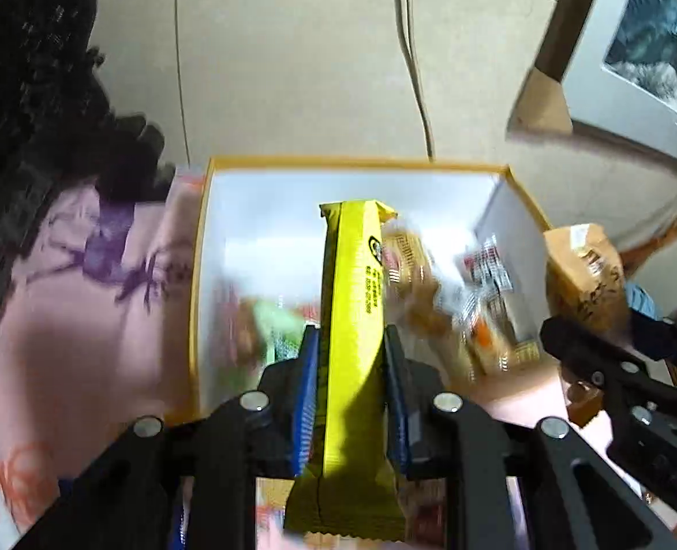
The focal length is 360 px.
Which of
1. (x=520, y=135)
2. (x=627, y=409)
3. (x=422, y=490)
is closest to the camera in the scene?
(x=627, y=409)

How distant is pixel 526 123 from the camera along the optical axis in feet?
1.403

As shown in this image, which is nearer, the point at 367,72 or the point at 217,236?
the point at 217,236

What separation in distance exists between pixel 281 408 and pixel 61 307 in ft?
1.206

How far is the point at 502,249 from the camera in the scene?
15.47 inches

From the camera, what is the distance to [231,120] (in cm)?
42.6

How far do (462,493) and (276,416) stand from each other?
0.156 ft

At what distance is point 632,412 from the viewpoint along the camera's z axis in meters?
0.081

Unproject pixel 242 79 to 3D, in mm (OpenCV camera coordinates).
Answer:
(-122, -240, 380)

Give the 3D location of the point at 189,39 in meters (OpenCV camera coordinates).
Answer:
(-0.180, -0.273, 0.324)

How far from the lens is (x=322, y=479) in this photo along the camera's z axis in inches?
3.62

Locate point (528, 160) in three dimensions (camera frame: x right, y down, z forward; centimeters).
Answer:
(33.1, -19.5, 53.1)

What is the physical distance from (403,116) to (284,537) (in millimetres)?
506

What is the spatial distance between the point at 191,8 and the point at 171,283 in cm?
31.4

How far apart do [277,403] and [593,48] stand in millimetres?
558

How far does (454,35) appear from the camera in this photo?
0.352 meters

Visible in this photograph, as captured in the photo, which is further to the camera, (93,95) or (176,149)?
(176,149)

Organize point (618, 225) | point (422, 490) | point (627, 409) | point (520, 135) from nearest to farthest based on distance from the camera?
point (627, 409), point (422, 490), point (520, 135), point (618, 225)

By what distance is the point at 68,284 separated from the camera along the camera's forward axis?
12.71 inches

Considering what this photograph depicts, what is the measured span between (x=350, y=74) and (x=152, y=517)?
45.8cm

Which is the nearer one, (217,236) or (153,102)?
(217,236)

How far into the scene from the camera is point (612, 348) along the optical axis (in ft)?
0.340

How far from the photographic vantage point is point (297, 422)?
79mm
